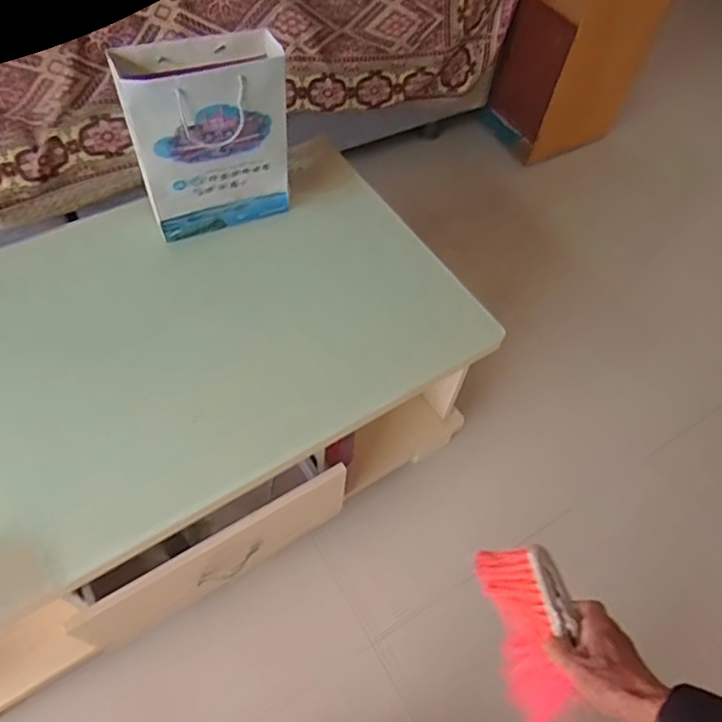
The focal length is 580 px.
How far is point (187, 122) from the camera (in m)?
0.96
